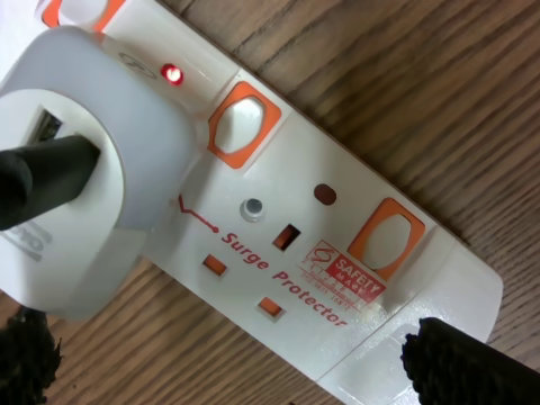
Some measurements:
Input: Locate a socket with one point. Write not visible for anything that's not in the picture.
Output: (334, 248)
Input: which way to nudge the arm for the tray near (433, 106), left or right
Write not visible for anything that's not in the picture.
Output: not visible
